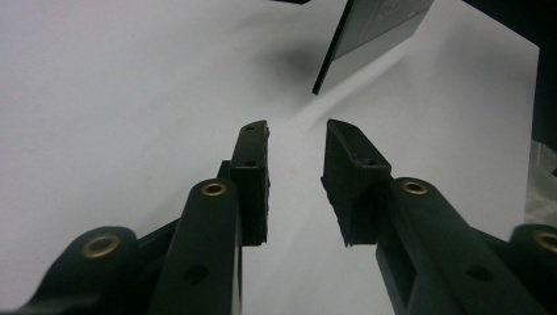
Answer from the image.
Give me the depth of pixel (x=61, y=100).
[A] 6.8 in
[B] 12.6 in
[A] 6.8 in
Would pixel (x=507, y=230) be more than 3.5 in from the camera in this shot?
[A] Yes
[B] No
[A] Yes
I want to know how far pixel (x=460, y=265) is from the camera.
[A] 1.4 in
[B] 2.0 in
[B] 2.0 in
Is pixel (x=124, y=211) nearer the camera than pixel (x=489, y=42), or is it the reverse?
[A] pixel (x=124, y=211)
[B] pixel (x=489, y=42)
[A] pixel (x=124, y=211)
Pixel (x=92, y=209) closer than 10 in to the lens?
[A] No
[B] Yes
[B] Yes
